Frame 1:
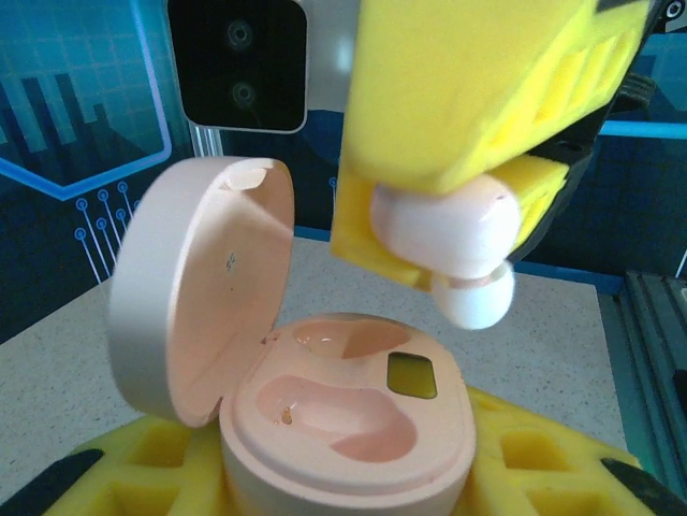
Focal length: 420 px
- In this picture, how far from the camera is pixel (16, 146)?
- 51.1 cm.
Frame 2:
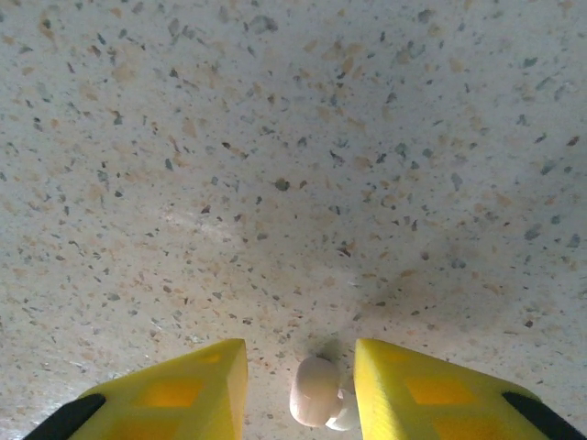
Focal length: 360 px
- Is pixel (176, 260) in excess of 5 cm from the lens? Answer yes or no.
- Yes.
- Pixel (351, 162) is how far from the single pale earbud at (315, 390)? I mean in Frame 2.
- 6.6 cm.
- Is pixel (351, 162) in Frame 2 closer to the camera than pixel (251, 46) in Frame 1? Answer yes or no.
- Yes.
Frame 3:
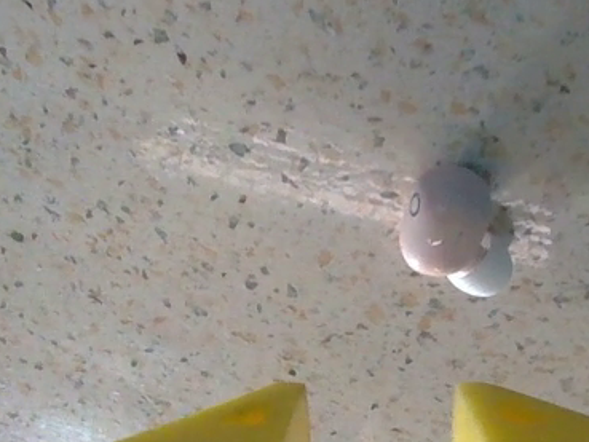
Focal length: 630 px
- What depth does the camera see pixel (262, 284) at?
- 14.7 cm.
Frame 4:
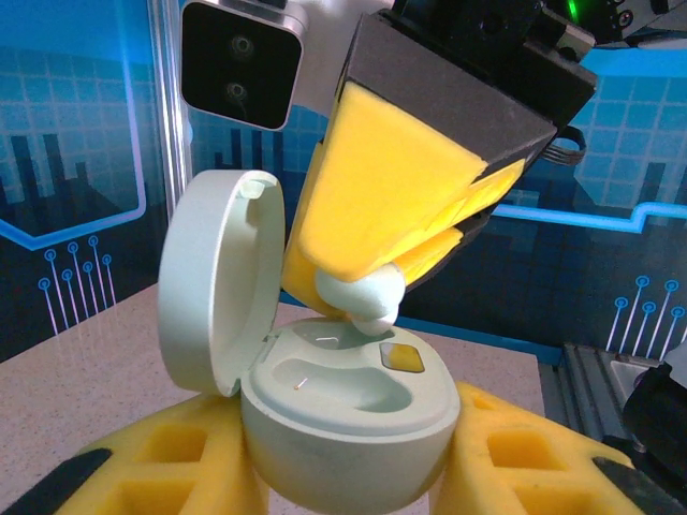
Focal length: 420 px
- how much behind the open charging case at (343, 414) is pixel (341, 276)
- 2.1 cm.
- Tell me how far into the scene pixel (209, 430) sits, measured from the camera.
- 7.2 cm.
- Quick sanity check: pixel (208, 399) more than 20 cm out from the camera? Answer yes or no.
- No.
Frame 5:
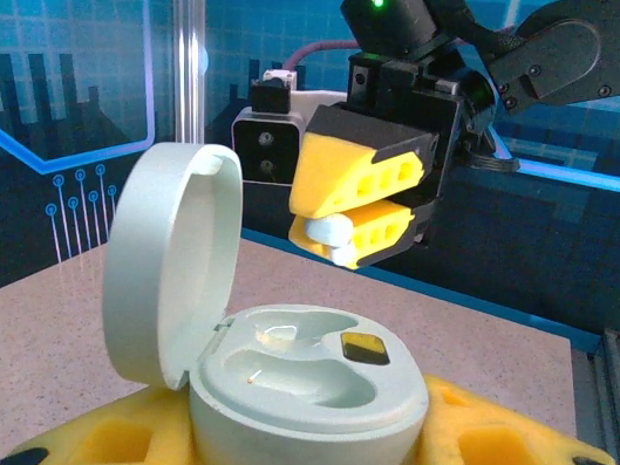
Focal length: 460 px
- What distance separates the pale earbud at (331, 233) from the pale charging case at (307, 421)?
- 12.7 cm.
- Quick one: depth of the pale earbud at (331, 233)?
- 19.0 cm.
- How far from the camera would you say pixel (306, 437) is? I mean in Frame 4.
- 6.5 cm.
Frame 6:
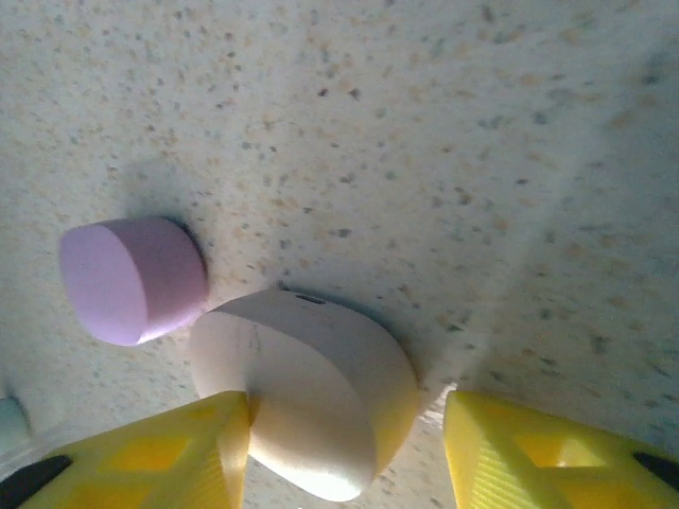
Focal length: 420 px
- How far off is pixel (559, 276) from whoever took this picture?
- 7.4 cm.
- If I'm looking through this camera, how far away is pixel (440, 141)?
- 8.0 cm.
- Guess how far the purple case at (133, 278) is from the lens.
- 11.7 cm.
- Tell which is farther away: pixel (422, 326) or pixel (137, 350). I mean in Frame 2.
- Pixel (137, 350).
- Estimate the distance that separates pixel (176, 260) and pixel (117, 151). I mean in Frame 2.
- 3.5 cm.
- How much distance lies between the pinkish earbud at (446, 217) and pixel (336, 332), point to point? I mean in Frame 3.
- 4.8 cm.
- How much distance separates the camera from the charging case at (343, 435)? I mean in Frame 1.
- 5.9 cm.
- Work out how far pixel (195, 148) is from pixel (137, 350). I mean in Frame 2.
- 7.9 cm.
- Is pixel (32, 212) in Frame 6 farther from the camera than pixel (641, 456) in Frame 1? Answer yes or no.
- No.
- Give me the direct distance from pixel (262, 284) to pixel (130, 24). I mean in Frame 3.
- 6.3 cm.
